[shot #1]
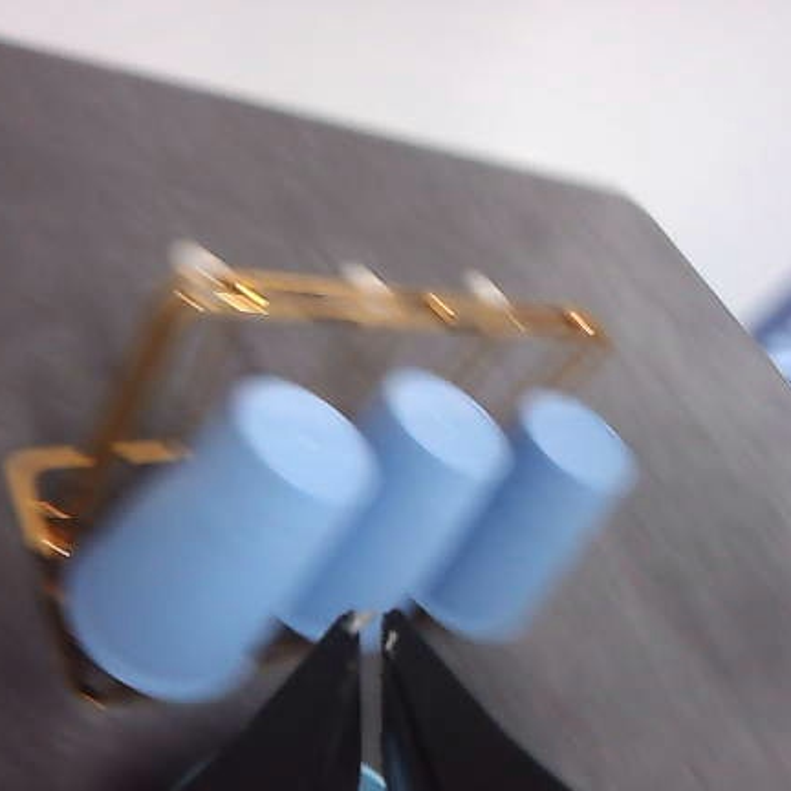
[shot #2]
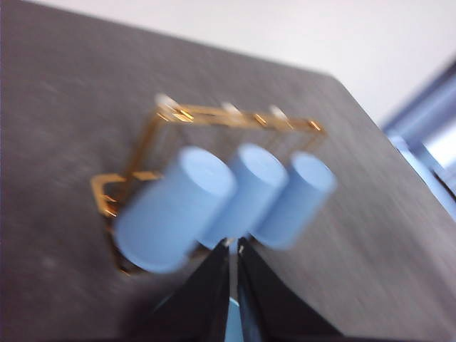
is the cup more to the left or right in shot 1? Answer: Left
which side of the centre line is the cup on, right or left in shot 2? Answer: Left
